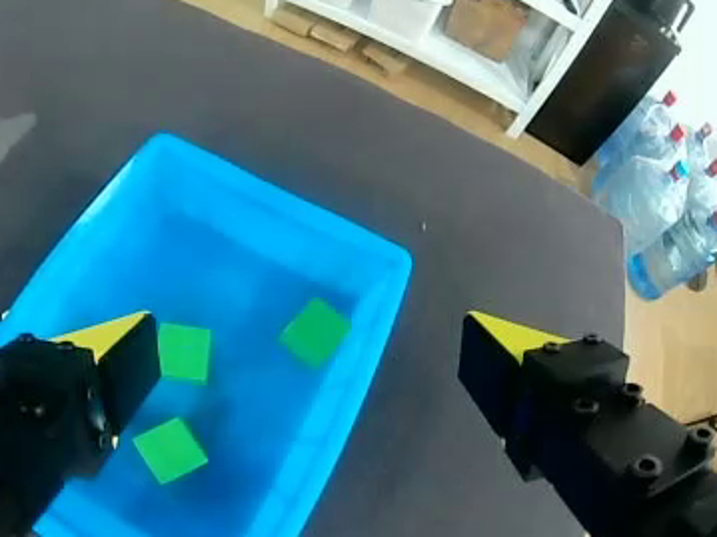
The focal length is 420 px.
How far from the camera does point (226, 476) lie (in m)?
0.22

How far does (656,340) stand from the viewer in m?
1.27

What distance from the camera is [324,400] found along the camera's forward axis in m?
0.23

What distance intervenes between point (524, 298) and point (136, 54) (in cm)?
42.3

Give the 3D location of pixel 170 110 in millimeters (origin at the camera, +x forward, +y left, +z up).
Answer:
(318, 161, 130)

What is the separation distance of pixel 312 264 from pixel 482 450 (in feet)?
0.59

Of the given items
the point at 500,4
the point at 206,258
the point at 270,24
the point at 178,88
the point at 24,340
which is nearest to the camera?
the point at 24,340

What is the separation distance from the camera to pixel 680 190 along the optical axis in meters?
1.03

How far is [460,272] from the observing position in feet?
1.08

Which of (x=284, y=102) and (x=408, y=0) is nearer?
(x=284, y=102)

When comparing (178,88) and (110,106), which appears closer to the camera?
(110,106)

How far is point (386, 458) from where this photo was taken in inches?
10.19

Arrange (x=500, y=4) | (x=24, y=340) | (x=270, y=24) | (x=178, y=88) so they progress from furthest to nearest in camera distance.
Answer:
(x=270, y=24) > (x=500, y=4) > (x=178, y=88) > (x=24, y=340)

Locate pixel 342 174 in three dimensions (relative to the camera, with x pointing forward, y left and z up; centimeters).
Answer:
(33.7, 1.3, 7.6)

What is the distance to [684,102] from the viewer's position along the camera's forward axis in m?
1.28

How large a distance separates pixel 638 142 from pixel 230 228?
1.55 meters

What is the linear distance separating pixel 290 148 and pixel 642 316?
4.851ft

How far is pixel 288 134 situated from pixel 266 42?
12.8 centimetres

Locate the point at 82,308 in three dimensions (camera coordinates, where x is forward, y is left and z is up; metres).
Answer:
(0.222, 0.167, -0.034)

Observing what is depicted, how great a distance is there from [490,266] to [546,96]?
1.31 metres

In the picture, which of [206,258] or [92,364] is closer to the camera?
[92,364]

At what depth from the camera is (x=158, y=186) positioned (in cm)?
24.7

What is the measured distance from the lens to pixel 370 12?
4.318ft
